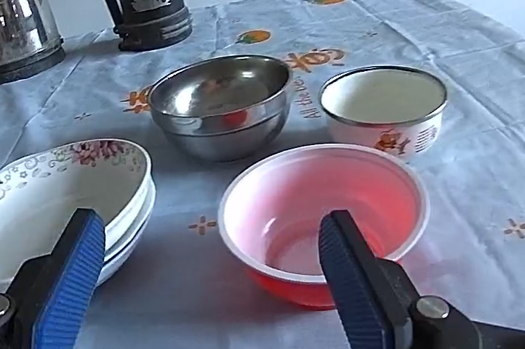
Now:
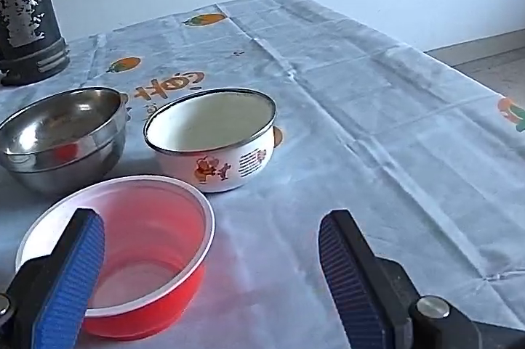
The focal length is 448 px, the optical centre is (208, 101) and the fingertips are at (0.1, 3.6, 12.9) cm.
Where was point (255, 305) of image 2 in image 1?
[446, 276]
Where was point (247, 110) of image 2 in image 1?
[417, 88]
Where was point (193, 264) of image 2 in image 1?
[420, 229]
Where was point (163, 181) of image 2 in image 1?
[361, 150]
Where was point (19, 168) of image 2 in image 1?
[182, 131]
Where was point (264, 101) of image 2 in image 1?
[431, 81]
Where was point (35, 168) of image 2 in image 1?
[199, 132]
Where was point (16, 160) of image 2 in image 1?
[179, 122]
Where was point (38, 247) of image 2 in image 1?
[236, 211]
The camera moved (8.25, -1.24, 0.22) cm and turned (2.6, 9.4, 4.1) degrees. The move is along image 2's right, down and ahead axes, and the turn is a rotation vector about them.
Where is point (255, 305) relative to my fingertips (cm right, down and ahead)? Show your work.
Match in image 1: (446, 276)
Lens distortion: too large to triangulate
Depth ≈ 23.7 cm
Right of the camera ≈ 2.7 cm
Down from the camera ≈ 11.7 cm
From the fingertips = (right, down, depth) − fingertips = (2.7, 11.7, 23.7) − (0.1, 3.6, 12.9) = (2.6, 8.1, 10.8) cm
Between the fingers? no
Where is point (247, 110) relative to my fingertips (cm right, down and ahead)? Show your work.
Match in image 1: (417, 88)
Lens distortion: too large to triangulate
Depth ≈ 38.6 cm
Right of the camera = (x − centre x) × depth ÷ focal length = (247 − 208) × 38.6 ÷ 448 = 3.4 cm
Down from the camera = (y − centre y) × depth ÷ focal length = (110 − 101) × 38.6 ÷ 448 = 0.8 cm
From the fingertips = (right, down, depth) − fingertips = (3.4, 0.8, 38.6) − (0.1, 3.6, 12.9) = (3.3, -2.8, 25.7) cm
Between the fingers? no
